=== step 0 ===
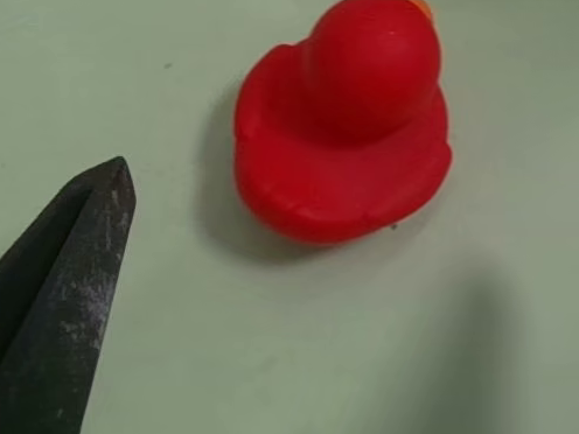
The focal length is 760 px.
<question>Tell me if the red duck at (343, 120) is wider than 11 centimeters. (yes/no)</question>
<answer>No.</answer>
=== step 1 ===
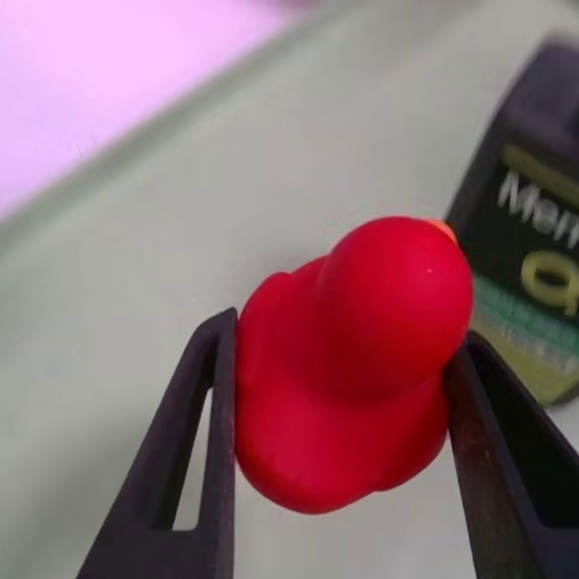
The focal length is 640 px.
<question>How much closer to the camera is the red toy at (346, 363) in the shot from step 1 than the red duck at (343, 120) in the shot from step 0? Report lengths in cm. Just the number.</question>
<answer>4.5</answer>
